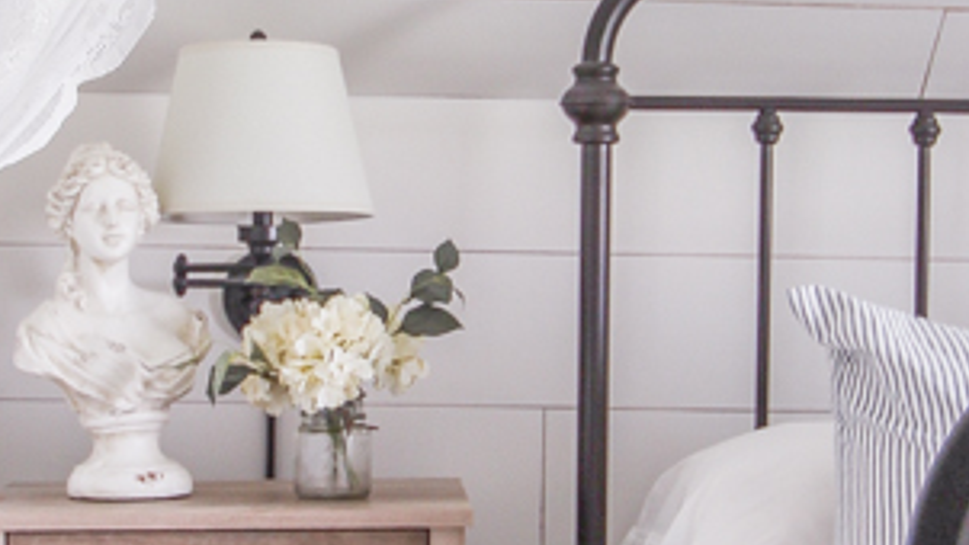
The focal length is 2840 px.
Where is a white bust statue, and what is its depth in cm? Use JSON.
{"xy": [113, 331], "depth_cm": 315.8}
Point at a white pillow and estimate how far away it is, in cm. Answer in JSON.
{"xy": [726, 540], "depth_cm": 292.1}
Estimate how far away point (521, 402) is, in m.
3.483
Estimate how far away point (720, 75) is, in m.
3.418
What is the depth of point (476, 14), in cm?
334.1
